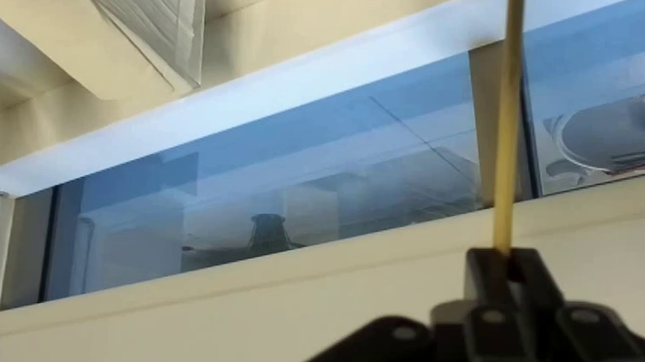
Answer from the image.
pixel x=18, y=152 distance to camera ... 102.2 centimetres
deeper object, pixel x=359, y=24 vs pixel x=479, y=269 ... pixel x=359, y=24
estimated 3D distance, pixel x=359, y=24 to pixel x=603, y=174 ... 79.8 centimetres
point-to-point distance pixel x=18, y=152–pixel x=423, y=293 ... 69.5 centimetres
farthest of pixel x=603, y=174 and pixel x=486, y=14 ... pixel x=603, y=174
